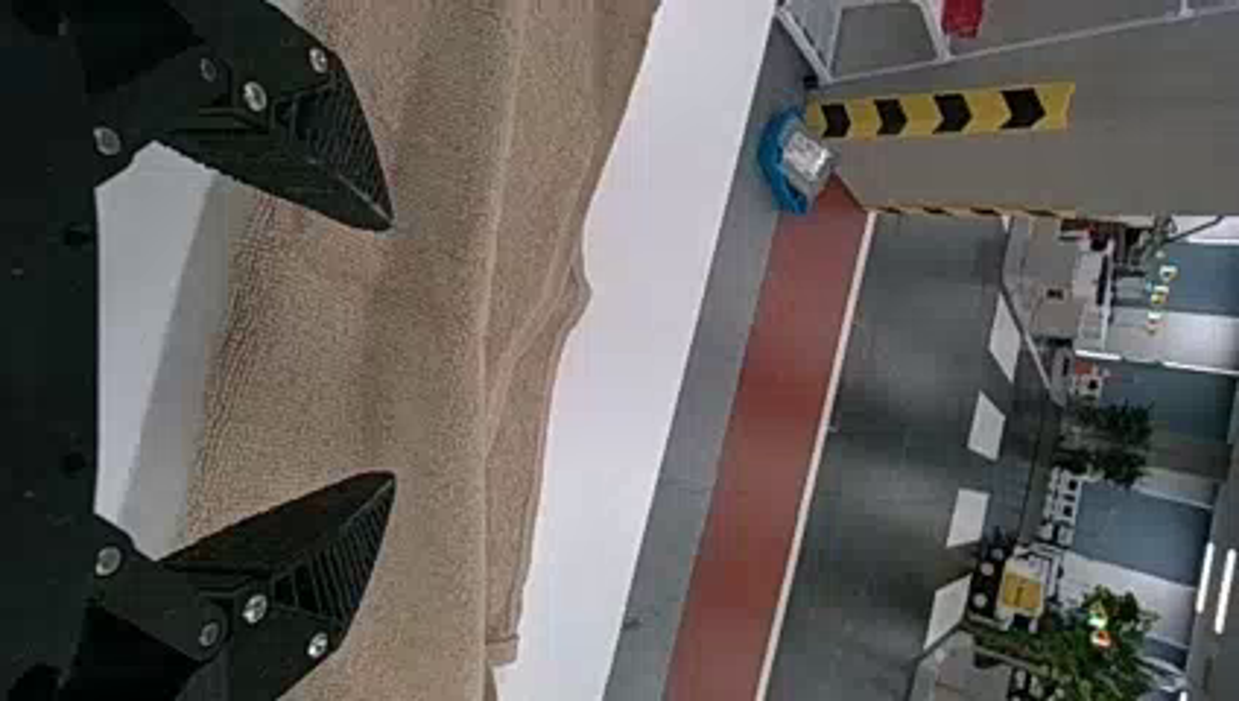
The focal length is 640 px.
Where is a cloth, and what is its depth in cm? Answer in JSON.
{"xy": [393, 334], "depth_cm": 25.1}
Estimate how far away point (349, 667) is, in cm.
25.9
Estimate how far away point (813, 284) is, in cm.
255.7
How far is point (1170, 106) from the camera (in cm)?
163.2
